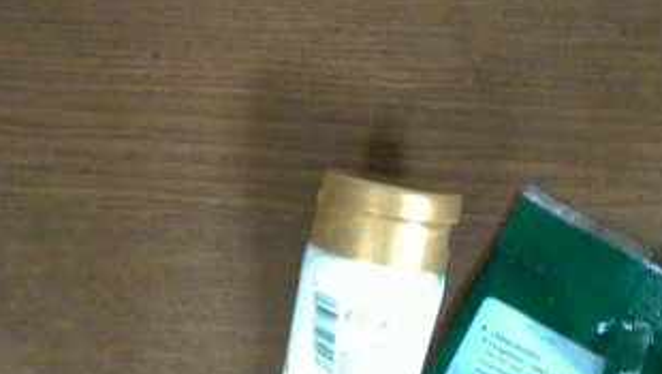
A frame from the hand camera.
Query: How far is point (641,35) away from point (131,287)? (in inches)
Result: The straight-line distance between point (641,35) and point (131,287) is 8.7 inches.
Query: How far is point (558,201) away from point (9,95)? (in inches)
Result: The straight-line distance between point (558,201) and point (9,95) is 8.5 inches.
Query: How far is point (656,191) away from point (18,33)? (in inches)
Result: The straight-line distance between point (656,191) and point (18,33) is 10.0 inches.
Query: What's the z-distance of point (18,33) from the camera? (in inches)
Result: From the viewpoint of this photo, point (18,33) is 10.8 inches away.
Query: what is distance of point (641,35) to the camera
(in inches)
Result: The camera sees point (641,35) at a depth of 10.3 inches.
